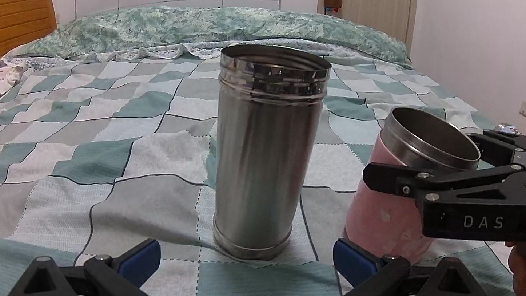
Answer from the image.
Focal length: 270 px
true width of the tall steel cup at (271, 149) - 5.7 centimeters
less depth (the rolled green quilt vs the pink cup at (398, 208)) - The pink cup
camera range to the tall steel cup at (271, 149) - 14.9 centimeters
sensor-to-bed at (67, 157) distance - 30.0 centimeters
